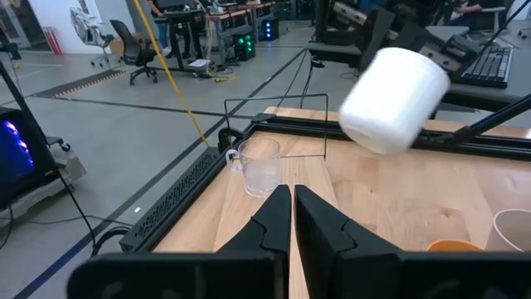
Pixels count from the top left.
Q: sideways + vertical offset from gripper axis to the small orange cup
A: 19.7 cm to the right and 15.5 cm down.
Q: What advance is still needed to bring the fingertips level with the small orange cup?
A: 16.2 cm.
